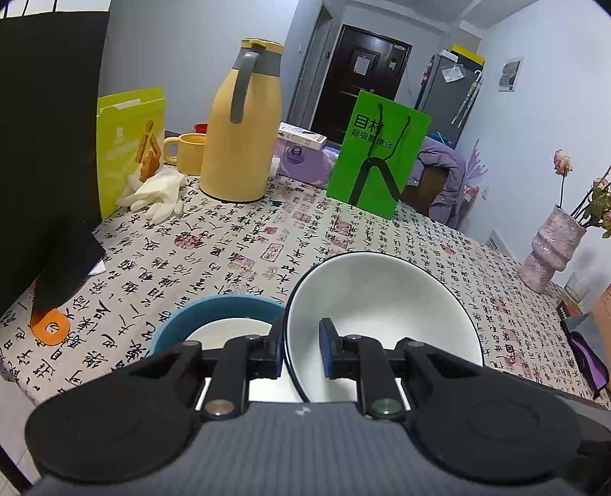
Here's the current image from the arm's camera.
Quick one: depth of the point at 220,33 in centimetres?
approximately 221.4 centimetres
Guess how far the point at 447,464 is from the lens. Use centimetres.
approximately 3.9 centimetres
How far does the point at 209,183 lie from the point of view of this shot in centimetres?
approximately 53.0 centimetres
